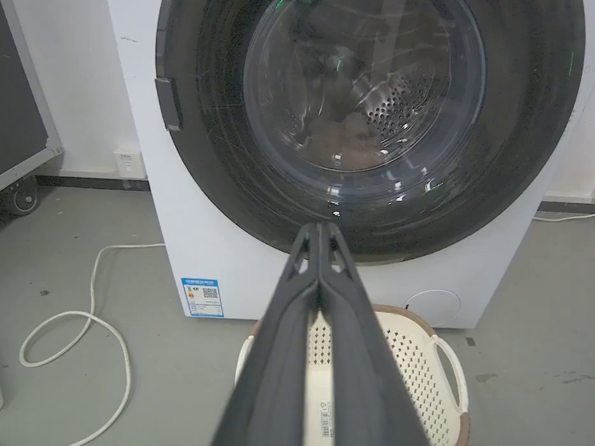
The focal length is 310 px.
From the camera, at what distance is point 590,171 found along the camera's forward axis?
96.4 centimetres

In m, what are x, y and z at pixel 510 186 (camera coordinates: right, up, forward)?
(0.282, 0.048, 0.386)

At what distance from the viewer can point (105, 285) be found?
0.795 m

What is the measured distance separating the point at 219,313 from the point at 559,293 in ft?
2.778

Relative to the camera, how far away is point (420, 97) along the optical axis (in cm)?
41.2

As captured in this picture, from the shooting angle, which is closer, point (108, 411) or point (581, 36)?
point (581, 36)

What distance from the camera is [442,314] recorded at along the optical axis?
0.615 m

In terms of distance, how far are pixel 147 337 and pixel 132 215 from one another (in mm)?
506

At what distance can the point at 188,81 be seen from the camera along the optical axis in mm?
376

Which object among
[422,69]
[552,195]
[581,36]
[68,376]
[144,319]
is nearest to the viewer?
[581,36]

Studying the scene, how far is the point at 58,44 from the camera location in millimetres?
915

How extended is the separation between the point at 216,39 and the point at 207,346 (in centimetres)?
55.4

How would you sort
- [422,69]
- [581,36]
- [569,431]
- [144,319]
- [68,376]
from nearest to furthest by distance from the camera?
[581,36], [422,69], [569,431], [68,376], [144,319]

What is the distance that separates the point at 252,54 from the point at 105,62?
79.5 cm

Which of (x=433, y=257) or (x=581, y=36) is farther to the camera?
(x=433, y=257)

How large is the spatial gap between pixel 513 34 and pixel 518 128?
0.355 feet

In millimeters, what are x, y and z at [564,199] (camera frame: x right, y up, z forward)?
(958, 83, 1018)

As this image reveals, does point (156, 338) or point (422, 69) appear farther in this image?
point (156, 338)

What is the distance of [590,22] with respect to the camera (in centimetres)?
31.4

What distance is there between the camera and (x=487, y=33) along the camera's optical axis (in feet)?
1.052

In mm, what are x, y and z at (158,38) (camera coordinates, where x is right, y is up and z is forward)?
(-158, 209, 353)

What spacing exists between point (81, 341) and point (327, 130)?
0.648 m

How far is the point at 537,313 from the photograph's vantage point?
70.2 cm
